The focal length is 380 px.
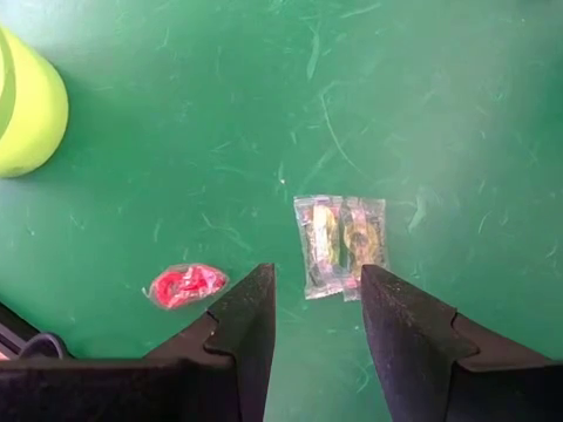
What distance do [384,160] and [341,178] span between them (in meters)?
0.034

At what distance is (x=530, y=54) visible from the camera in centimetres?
27.4

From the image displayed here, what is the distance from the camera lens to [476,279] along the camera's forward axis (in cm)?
27.5

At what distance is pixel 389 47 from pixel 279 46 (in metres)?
0.084

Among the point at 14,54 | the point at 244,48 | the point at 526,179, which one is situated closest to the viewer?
the point at 14,54

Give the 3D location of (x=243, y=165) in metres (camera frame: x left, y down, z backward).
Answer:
(0.030, -0.035, -0.298)

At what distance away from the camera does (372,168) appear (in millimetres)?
286

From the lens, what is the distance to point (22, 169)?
30.4 cm

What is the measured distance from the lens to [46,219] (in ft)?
1.040

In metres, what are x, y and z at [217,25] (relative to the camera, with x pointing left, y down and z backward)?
(0.051, -0.149, -0.304)

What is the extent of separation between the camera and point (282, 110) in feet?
0.970

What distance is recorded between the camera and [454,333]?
0.066 meters

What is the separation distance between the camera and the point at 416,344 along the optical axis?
2.78 inches

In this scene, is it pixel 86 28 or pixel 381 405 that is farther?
pixel 86 28

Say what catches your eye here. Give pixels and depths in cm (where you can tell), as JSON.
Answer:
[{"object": "small red sweet", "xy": [185, 285], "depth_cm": 28.6}, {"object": "clear packet", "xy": [365, 243]}]

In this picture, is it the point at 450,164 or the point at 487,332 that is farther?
the point at 450,164

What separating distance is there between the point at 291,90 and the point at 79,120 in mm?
178

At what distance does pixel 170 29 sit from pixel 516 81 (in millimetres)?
270
